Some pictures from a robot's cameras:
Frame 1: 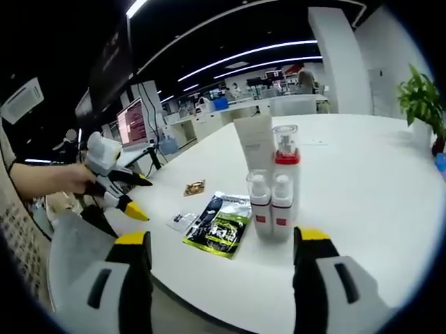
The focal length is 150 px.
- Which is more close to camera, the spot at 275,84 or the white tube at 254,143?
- The white tube at 254,143.
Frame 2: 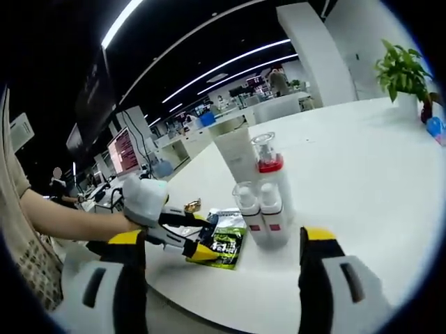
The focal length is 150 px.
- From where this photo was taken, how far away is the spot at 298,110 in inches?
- About 39.6 inches.
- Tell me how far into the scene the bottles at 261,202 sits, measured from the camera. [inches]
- About 7.3 inches.
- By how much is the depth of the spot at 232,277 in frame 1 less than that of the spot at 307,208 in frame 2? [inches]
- 2.9 inches.
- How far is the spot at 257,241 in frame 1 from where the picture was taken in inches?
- About 8.7 inches.
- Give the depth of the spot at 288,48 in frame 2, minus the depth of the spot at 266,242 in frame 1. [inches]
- 134.5 inches.
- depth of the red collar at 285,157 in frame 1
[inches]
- About 7.6 inches.
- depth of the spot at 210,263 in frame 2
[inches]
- About 8.9 inches.
